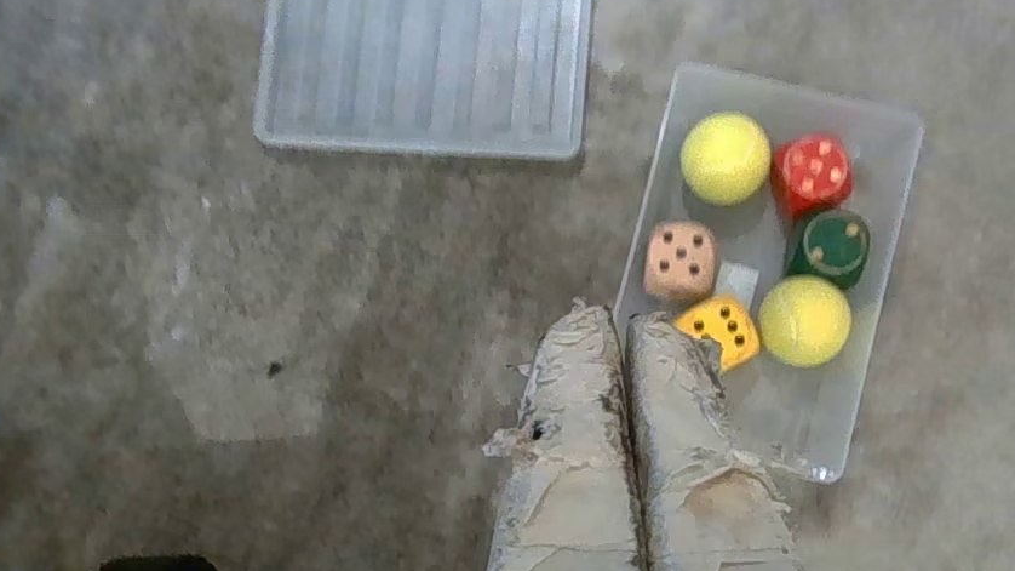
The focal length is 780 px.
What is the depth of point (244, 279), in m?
0.655
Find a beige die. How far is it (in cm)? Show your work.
Position in the image: (680, 260)
Edge pixels: (677, 303), (685, 221)
Size in pixels = √((685 − 677)² + (303 − 221)²) = 82 px
Physical size ≈ 6.1 cm
Distance from the camera = focal length × physical size ÷ size in pixels = 780 × 6.1 ÷ 82 = 58.0 cm
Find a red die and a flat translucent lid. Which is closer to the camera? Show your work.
Red die: pixel (810, 170), depth ≈ 56.8 cm
Flat translucent lid: pixel (426, 49), depth ≈ 65.6 cm
Depths: 56.8 < 65.6
Closer to the camera: red die
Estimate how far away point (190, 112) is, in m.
0.669
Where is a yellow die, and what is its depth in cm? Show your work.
Position in the image: (722, 330)
Edge pixels: (698, 304), (752, 357)
Size in pixels = √((752 − 698)² + (357 − 304)²) = 76 px
Physical size ≈ 5.5 cm
Distance from the camera = focal length × physical size ÷ size in pixels = 780 × 5.5 ÷ 76 = 56.4 cm
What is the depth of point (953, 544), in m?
0.597
